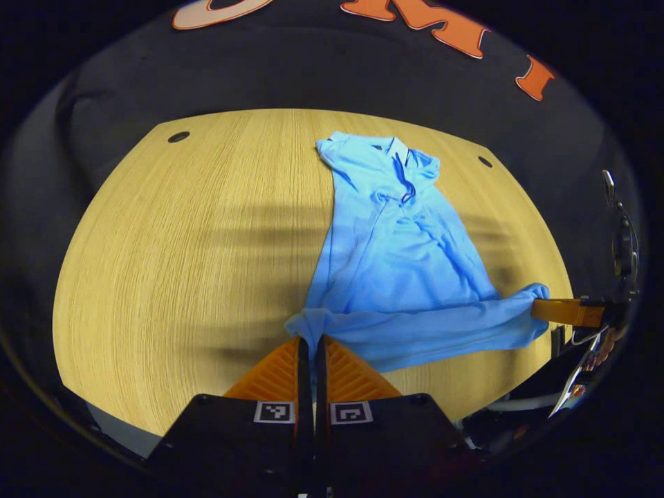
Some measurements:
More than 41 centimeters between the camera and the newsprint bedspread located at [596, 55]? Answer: The camera can't see the newsprint bedspread from here.
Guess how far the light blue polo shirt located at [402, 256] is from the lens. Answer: It's 27.6 centimeters away.
